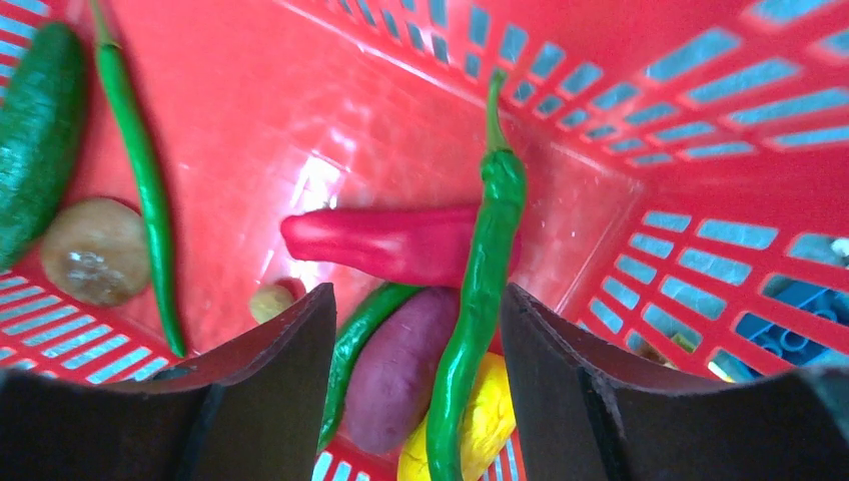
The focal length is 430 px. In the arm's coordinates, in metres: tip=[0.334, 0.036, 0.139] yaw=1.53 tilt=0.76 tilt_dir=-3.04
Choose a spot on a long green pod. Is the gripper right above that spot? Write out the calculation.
Long green pod: at (503, 169)
Where the gripper would land: (442, 250)
Error right in the image ~ 0.031 m
Error up in the image ~ 0.043 m
Image right, in the arm's axes = (cos(yaw), sin(yaw)) = (cos(1.53), sin(1.53)) = (0.041, 0.999)
Image up, in the arm's axes = (-sin(yaw), cos(yaw)) = (-0.999, 0.041)
Move = error right * image right + error up * image up = 0.031 * (0.041, 0.999) + 0.043 * (-0.999, 0.041) = (-0.042, 0.033) m
Goal = tip + move = (0.334, 0.036) + (-0.042, 0.033) = (0.292, 0.069) m
Length of the move = sqrt((-0.042)**2 + 0.033**2) = 0.053 m
Lined up (within 0.02 m)? 0.053 >= 0.02, so no
